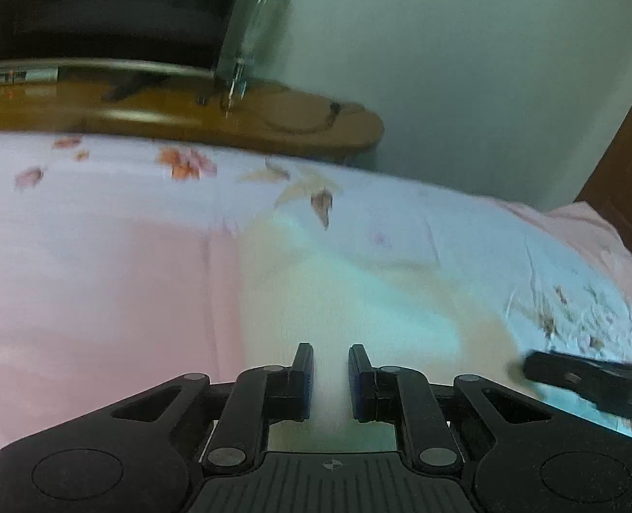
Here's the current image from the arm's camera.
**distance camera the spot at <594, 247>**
About 58.2 cm.

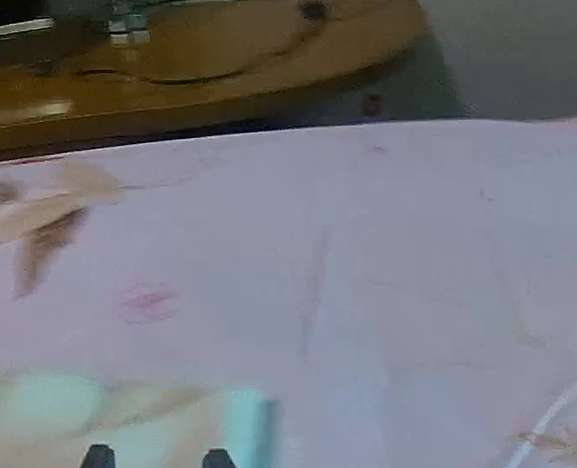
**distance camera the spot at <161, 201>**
About 32.1 cm.

